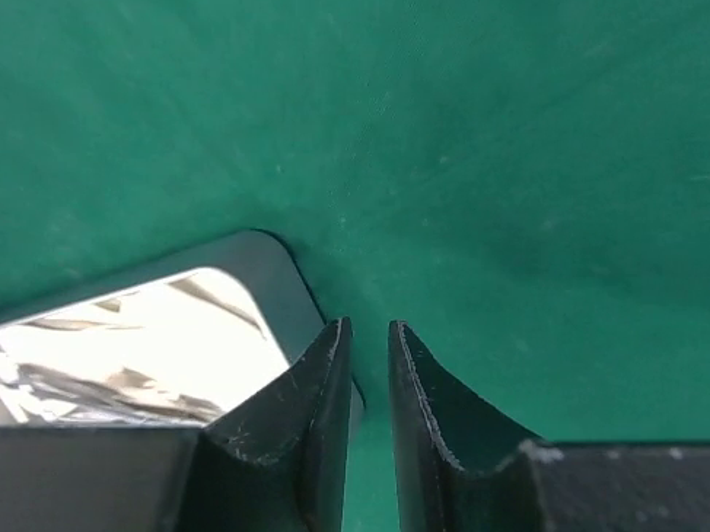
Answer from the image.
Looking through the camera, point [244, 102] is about 17.7 cm away.
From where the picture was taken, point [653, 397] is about 17.5 cm away.
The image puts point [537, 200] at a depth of 16.0 cm.
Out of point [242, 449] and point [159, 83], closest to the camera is point [242, 449].
